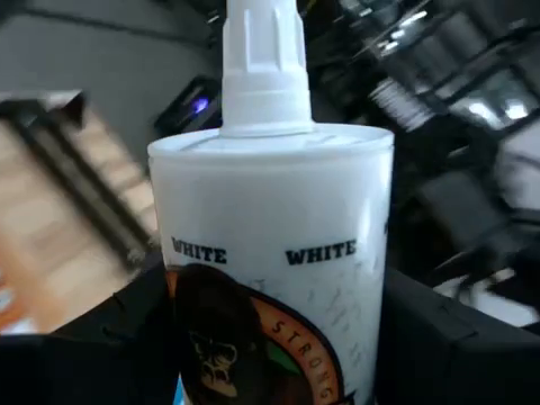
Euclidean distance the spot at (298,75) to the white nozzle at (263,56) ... 0.008 m.
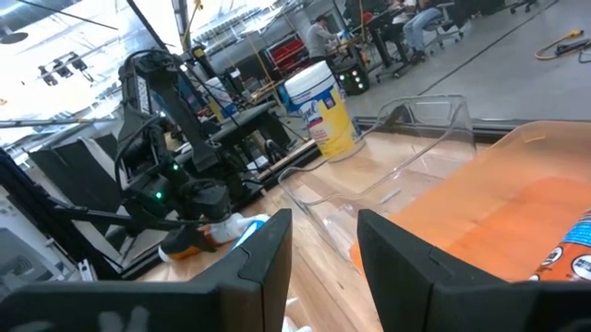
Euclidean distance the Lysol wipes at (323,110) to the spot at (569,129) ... 0.426 m.
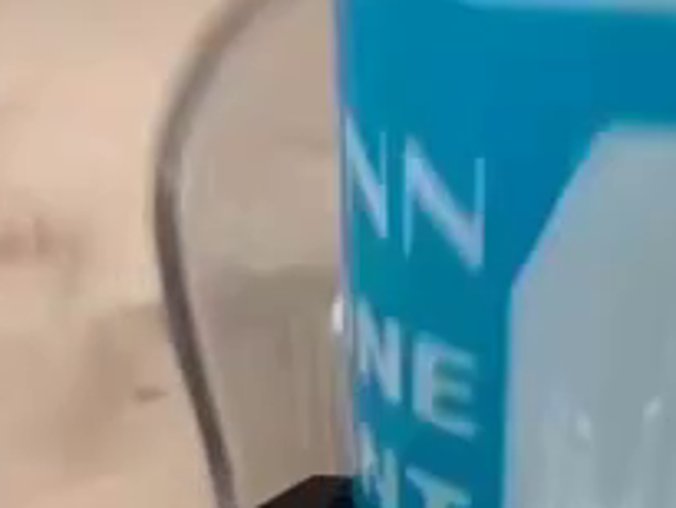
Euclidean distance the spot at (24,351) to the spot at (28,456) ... 0.019 m.
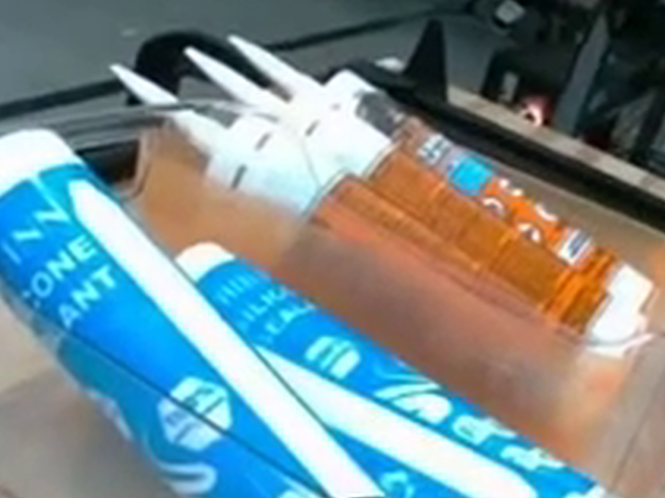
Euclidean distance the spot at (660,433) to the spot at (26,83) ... 2.748 m.
